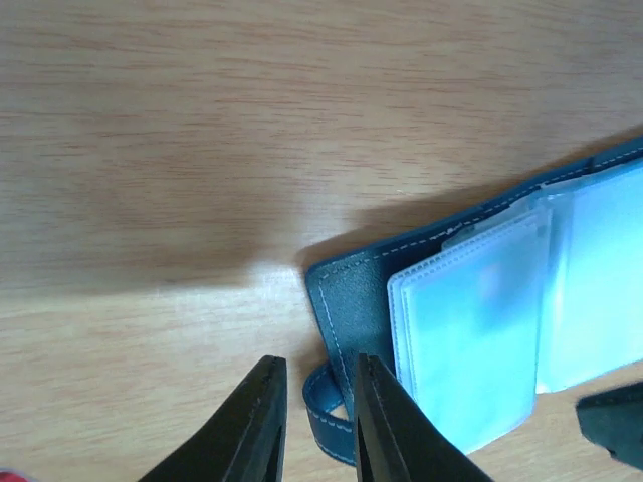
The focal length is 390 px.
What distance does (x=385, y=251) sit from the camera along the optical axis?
0.376 ft

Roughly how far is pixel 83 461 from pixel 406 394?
0.11m

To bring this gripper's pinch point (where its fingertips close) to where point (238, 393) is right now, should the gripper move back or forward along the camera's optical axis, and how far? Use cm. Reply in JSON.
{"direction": "back", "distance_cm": 2.2}

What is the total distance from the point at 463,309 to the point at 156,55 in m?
0.11

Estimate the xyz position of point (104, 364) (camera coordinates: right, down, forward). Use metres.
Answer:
(-0.061, 0.036, 0.111)

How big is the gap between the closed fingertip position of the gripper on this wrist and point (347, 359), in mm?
35

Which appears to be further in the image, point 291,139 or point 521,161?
point 521,161

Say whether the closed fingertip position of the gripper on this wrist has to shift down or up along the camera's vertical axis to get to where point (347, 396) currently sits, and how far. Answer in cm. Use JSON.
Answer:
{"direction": "down", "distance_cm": 2.1}

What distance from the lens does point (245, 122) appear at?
9.5 centimetres

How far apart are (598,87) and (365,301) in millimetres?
99

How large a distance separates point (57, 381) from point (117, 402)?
0.058 ft

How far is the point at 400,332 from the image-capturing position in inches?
4.49

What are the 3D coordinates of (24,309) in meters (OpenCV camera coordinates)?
(-0.074, 0.018, 0.098)

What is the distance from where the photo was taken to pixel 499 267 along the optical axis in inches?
4.72

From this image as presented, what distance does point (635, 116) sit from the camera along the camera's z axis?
13.1 cm

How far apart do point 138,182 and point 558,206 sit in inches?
4.88

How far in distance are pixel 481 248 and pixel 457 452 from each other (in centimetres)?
6.9

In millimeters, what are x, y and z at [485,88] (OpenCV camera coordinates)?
(47, -42, 111)

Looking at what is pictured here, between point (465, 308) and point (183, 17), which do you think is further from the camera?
point (465, 308)

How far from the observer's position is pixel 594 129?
12.8 centimetres

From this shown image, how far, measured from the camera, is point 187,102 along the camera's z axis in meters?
0.09

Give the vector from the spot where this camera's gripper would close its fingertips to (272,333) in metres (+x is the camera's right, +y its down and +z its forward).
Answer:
(-0.015, -0.004, 0.029)

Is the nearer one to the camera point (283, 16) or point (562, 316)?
point (283, 16)

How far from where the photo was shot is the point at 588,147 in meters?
0.13

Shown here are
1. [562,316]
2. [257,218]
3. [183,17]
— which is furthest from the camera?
[562,316]

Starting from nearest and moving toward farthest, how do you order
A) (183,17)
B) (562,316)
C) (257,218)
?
(183,17) < (257,218) < (562,316)

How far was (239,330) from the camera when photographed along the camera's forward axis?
12.0 cm
